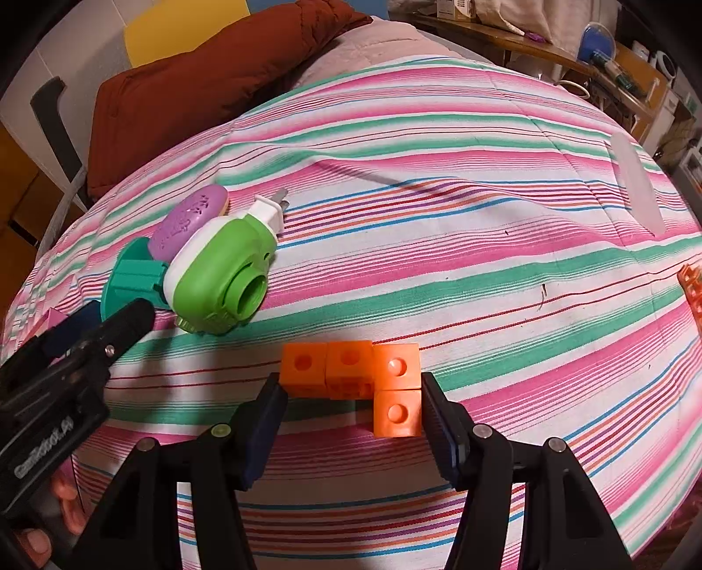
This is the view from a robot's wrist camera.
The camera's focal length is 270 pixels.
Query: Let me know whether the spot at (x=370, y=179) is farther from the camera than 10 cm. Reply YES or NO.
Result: YES
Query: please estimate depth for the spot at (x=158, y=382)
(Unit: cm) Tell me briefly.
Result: The depth of the spot at (x=158, y=382) is 13.3 cm.
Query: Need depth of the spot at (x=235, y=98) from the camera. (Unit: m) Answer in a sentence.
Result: Looking through the camera, the spot at (x=235, y=98) is about 0.278 m away.
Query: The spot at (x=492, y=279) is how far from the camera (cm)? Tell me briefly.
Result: The depth of the spot at (x=492, y=279) is 13.3 cm.
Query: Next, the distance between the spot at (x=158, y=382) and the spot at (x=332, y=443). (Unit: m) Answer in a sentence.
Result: A straight line from the spot at (x=158, y=382) to the spot at (x=332, y=443) would be 0.114 m long.
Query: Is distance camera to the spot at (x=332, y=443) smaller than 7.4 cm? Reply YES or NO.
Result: NO
